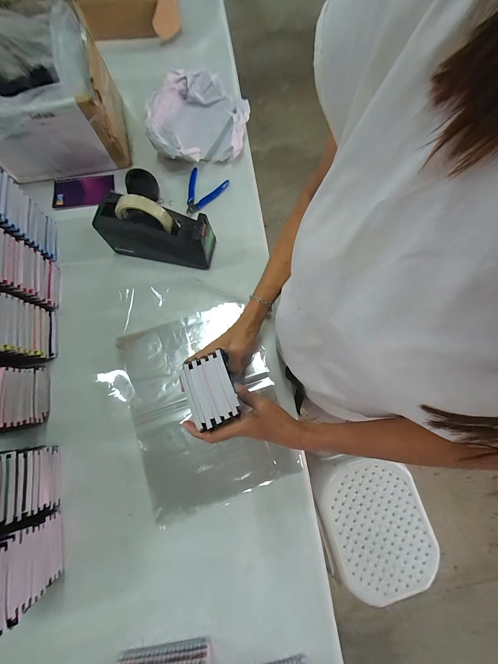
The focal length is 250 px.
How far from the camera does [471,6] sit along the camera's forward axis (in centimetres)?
12.3

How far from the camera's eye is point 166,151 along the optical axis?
527 millimetres

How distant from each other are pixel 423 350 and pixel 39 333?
0.586 meters

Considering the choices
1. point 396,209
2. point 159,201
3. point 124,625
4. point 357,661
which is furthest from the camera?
point 357,661

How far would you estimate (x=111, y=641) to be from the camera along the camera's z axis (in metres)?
0.389

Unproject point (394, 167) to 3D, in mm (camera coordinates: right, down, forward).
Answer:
(99, -113, 174)

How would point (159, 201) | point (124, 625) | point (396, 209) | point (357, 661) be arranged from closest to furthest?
1. point (396, 209)
2. point (124, 625)
3. point (159, 201)
4. point (357, 661)

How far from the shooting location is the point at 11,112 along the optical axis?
1.449ft

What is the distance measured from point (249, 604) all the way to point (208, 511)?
14.4cm

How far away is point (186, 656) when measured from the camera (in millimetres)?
372

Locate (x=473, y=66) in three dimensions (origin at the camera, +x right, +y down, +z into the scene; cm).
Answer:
(11.1, -13.2, 12.6)

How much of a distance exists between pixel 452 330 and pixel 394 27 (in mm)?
186

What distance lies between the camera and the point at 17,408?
402 millimetres

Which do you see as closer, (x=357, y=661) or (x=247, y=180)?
(x=247, y=180)

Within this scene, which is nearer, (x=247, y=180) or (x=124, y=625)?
(x=124, y=625)

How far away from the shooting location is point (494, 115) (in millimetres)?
122

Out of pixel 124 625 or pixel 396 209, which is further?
pixel 124 625

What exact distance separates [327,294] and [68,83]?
1.832 feet

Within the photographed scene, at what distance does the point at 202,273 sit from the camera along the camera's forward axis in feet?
1.719

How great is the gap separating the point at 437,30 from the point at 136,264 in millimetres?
521

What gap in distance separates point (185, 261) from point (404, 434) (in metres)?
0.464

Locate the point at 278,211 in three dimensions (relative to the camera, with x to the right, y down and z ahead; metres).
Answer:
(0.191, -0.777, 1.623)

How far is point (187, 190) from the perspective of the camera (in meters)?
0.574
